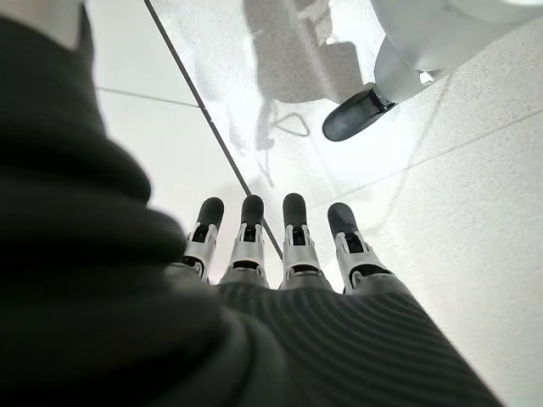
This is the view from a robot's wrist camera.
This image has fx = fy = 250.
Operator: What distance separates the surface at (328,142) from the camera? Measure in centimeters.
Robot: Around 52.1 cm.
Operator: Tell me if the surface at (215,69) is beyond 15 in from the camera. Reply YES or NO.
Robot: YES.
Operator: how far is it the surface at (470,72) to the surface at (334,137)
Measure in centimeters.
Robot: Around 25.7 cm.
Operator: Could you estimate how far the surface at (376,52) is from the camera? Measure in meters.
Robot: Around 0.461 m.
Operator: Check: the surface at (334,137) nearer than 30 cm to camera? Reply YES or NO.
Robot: NO.
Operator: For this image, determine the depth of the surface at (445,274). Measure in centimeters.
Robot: Around 53.5 cm.
